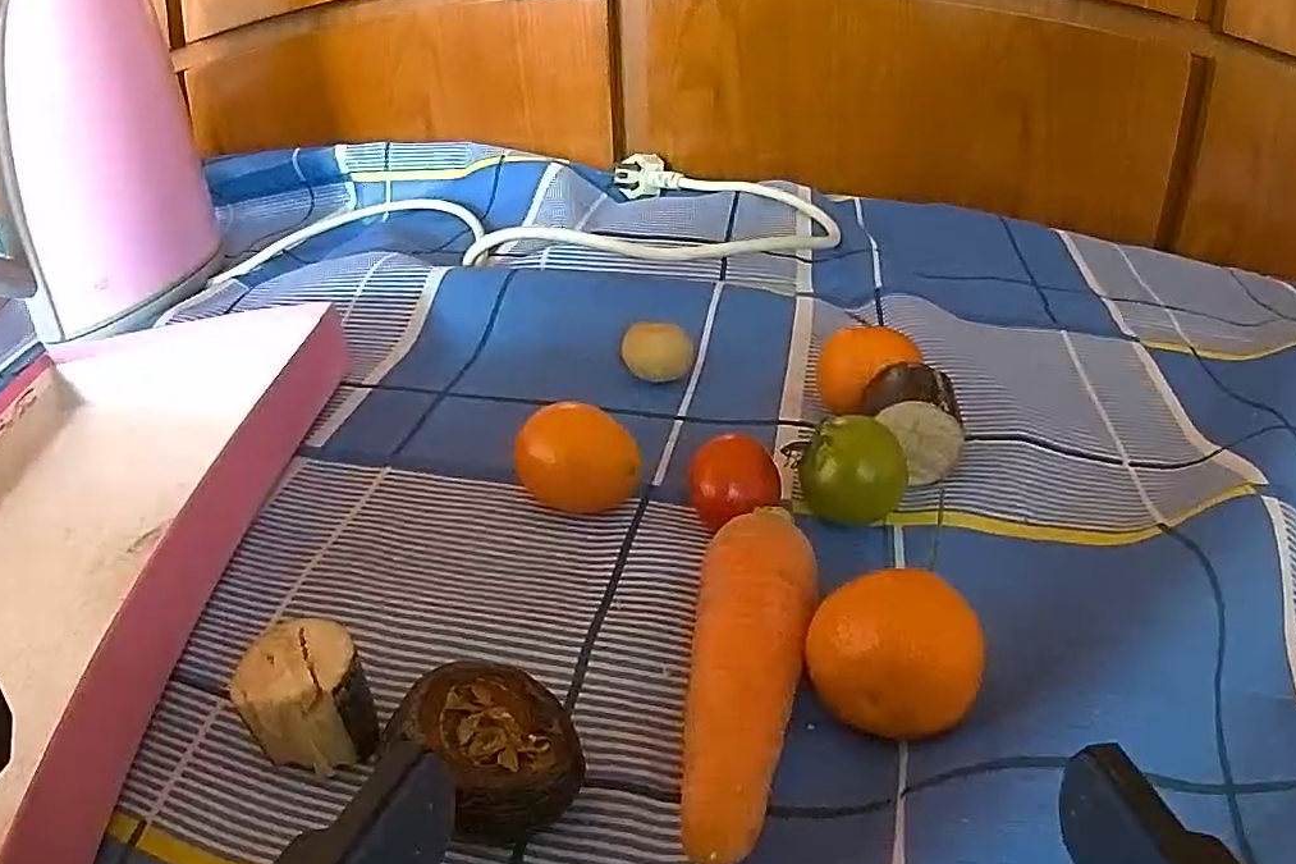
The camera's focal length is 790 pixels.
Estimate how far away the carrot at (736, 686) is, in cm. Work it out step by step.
Actual span: about 2.3 cm
Edges: (689, 680), (794, 695)
Span in the image = sqrt((794 - 689)^2 + (695 - 680)^2) = 106 px
Depth = focal length * actual span / span in the image = 790 * 2.3 / 106 = 17.1 cm
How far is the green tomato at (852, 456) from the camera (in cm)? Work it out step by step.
Actual span: about 3.3 cm
Edges: (852, 415), (852, 524)
Span in the image = 524 - 415 = 109 px
Depth = focal length * actual span / span in the image = 790 * 3.3 / 109 = 23.9 cm
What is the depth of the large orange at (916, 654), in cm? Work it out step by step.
Actual span: about 3.9 cm
Edges: (805, 654), (983, 654)
Span in the image = 983 - 805 = 178 px
Depth = focal length * actual span / span in the image = 790 * 3.9 / 178 = 17.3 cm
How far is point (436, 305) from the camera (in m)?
0.334
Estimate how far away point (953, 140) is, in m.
0.468
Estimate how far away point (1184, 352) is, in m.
0.354
